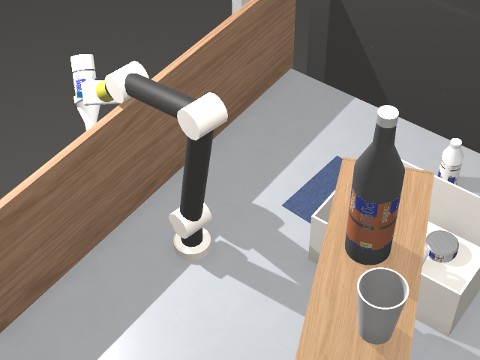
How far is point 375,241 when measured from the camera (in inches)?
53.04

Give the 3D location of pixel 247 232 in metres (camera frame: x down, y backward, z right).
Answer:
(0.139, -2.272, 0.021)

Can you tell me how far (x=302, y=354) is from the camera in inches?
50.31

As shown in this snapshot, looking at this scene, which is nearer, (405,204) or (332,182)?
(405,204)

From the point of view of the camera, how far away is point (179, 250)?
7.190 feet

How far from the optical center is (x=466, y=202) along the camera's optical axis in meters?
2.152

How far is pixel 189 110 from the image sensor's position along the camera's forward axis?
178.8cm

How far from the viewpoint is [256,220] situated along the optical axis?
230.1 cm

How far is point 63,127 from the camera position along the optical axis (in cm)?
372.4

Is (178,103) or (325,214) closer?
(178,103)

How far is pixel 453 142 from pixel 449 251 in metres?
0.299

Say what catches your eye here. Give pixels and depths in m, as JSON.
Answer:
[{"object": "cup", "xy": [382, 295], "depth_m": 1.286}, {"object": "can", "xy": [442, 246], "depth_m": 2.180}]

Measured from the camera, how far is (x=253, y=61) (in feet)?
8.253

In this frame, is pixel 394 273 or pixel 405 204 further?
pixel 405 204

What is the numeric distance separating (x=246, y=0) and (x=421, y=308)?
236.6cm

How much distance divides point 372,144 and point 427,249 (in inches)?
39.75

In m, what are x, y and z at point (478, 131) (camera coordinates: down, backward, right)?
(-0.147, -2.588, 0.722)

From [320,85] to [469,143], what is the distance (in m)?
0.493
